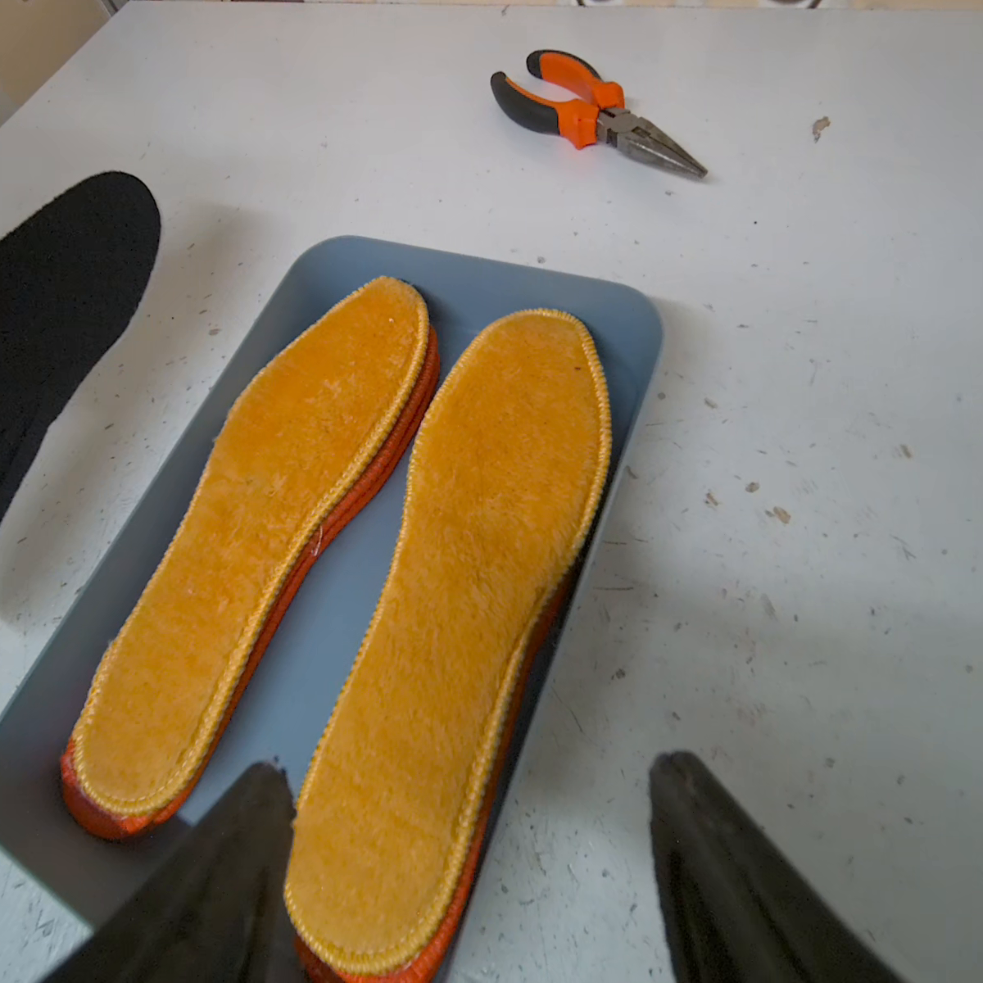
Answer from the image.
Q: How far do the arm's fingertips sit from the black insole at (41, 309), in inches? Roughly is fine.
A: 12 inches.
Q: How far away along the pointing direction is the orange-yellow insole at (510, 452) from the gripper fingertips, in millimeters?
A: 141 millimeters.
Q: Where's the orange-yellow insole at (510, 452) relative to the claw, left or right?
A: Right.
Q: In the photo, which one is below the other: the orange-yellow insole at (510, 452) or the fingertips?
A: The fingertips.
